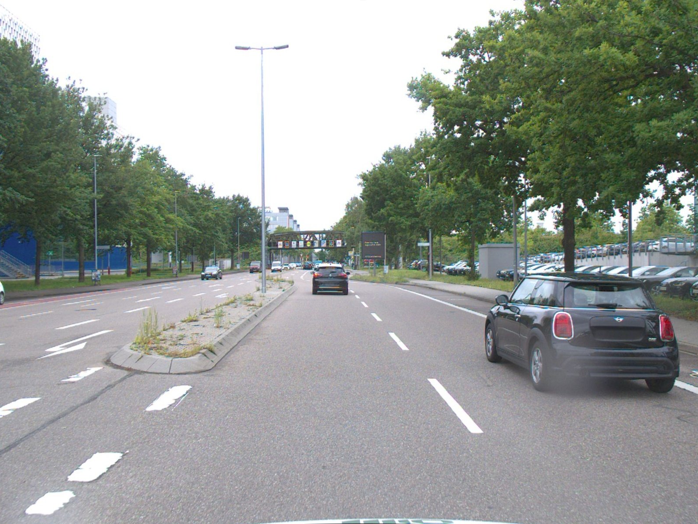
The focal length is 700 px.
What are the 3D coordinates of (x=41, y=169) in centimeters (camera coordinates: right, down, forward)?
(-1901, -547, 4387)

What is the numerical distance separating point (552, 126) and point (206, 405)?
44.7 ft

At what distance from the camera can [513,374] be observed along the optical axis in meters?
10.1

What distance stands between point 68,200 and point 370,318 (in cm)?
3422

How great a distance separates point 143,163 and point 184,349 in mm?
71687

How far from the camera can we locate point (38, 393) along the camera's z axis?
27.8 feet

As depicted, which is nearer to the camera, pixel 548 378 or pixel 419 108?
pixel 548 378

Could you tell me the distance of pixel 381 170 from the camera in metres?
70.6

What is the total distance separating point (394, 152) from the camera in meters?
70.9

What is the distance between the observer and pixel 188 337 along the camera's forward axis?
12.5 metres

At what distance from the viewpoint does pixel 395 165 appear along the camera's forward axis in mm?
67849

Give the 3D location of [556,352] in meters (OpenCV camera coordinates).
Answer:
(2.41, 0.99, 8.14)

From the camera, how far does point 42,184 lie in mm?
46065

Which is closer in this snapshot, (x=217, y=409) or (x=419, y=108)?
(x=217, y=409)

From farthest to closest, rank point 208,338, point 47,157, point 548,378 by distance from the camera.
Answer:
point 47,157, point 208,338, point 548,378

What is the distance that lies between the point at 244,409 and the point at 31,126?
1629 inches

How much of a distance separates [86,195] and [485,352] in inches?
2018

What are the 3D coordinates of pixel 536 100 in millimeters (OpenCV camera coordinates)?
(5185, -4249, 19366)

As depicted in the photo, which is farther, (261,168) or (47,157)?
(47,157)

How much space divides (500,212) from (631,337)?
134ft

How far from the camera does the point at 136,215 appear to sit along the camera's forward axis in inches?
2570

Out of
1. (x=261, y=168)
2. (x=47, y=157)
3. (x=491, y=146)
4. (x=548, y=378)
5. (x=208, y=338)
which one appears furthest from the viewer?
(x=47, y=157)

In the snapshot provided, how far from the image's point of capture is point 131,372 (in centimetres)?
966
